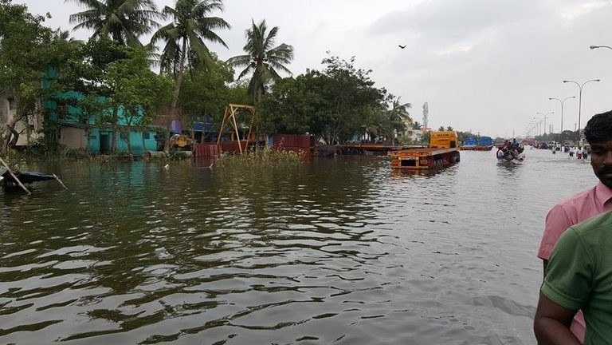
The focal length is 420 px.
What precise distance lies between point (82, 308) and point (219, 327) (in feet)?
5.92

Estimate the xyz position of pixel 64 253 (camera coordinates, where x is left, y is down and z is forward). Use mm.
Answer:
(4235, 1421, 7422)

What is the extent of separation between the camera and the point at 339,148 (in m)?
52.9

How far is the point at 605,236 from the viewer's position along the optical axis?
1639mm

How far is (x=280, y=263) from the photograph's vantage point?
22.6ft

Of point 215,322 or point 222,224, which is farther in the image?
point 222,224

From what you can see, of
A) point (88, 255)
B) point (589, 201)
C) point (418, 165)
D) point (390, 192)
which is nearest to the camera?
point (589, 201)

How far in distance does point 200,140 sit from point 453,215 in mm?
51781

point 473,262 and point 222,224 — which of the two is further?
point 222,224

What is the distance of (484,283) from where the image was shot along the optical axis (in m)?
5.98

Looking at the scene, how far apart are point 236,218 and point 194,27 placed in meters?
29.5

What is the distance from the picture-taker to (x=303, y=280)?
20.0ft

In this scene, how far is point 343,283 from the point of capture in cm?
595

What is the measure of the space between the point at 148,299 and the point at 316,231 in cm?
451

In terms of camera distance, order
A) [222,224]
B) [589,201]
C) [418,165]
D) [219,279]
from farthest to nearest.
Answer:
[418,165]
[222,224]
[219,279]
[589,201]

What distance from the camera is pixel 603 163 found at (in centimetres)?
223

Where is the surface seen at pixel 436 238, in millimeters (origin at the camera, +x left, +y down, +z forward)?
(-2660, 1342, 8625)

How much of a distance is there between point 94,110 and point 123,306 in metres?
29.2

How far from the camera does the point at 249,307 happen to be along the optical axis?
5074 mm

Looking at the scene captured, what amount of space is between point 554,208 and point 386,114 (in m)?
73.9

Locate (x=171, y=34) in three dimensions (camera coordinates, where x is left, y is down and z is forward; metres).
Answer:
(11.51, -11.79, 36.22)

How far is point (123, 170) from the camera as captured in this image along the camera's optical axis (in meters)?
24.9
